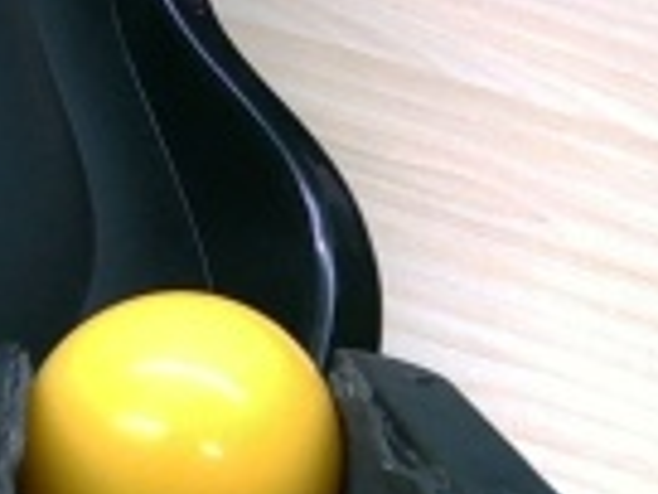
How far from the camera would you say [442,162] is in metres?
0.35

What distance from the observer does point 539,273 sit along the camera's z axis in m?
0.33

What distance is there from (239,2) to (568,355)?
169 mm

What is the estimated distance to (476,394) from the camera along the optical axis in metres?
0.29

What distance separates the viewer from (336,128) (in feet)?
1.15

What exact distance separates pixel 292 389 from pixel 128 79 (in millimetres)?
104

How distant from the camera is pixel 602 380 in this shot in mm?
302

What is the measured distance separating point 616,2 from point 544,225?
12.7 cm

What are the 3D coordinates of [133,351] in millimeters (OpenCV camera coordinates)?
(-18, 9, 94)

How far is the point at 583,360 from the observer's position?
1.002 feet

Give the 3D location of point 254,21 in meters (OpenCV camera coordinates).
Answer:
(-0.028, -0.077, 0.378)

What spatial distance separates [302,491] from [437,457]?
0.051 ft

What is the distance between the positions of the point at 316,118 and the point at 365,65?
35 millimetres

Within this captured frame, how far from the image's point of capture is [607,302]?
1.058 feet

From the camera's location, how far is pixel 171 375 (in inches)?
3.63

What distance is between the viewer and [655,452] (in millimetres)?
289

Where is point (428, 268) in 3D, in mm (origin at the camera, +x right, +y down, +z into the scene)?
(26, 7, 316)
